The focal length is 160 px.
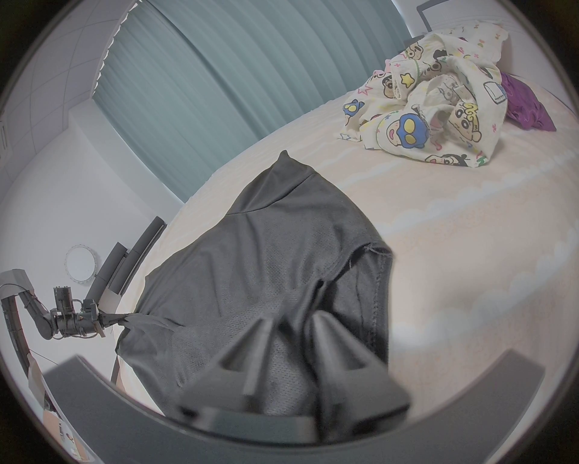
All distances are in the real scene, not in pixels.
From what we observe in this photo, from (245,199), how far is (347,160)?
18.0 centimetres

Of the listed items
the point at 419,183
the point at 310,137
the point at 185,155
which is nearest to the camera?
the point at 419,183

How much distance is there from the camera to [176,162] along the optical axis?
170.3 cm

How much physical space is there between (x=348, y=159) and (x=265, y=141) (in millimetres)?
749

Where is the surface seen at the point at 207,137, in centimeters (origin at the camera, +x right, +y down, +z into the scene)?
(-89.2, -102.2, 141.7)

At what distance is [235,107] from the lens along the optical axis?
1.17m

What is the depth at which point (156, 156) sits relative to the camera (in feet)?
5.31

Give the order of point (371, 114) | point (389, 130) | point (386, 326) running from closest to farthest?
point (386, 326)
point (389, 130)
point (371, 114)

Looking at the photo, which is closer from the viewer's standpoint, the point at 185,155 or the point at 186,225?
the point at 186,225

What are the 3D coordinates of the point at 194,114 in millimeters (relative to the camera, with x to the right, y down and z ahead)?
(-980, -1209, 1219)

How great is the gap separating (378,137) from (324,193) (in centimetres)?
10.4

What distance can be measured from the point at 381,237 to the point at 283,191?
142 millimetres

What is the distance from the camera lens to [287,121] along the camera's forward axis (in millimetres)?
1252

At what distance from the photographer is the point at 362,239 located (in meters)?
0.10

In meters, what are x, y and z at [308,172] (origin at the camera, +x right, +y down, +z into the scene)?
(0.026, -0.080, 0.202)

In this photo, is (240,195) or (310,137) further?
(310,137)

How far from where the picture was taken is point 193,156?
1.61 m

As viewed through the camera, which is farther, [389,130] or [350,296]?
[389,130]

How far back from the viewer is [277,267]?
138mm

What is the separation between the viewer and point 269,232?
177mm

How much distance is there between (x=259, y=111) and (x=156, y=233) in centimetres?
202.7

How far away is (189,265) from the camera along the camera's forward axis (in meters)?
0.25

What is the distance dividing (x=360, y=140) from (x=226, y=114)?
1.57m
